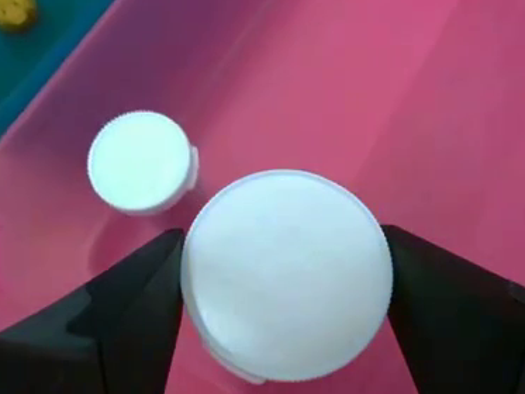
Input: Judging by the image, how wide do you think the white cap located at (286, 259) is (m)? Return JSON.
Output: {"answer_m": 0.043}
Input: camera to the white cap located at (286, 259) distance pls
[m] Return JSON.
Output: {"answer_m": 0.095}
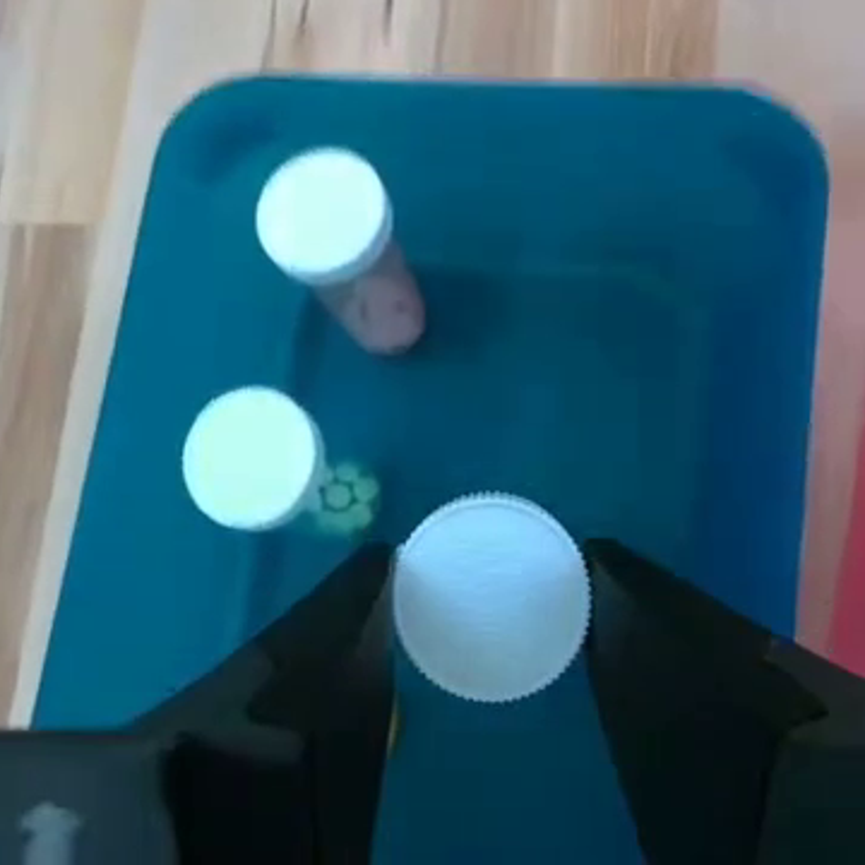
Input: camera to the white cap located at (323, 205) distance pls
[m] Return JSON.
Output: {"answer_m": 0.152}
